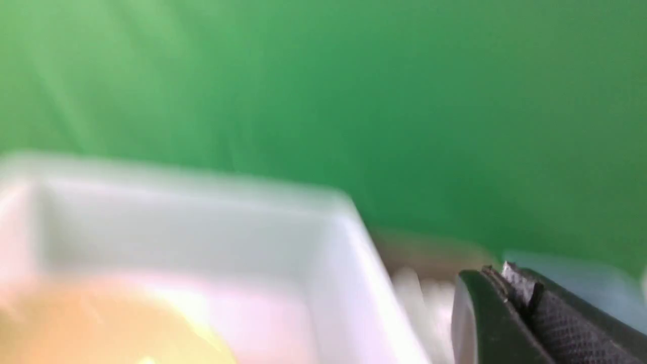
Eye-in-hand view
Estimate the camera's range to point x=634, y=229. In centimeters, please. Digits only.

67.4

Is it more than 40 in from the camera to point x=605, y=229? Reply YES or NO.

NO.

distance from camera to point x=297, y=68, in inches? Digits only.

21.2

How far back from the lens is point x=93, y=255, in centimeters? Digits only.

51.3

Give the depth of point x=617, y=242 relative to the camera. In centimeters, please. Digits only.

68.6

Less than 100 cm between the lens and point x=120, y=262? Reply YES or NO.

YES.

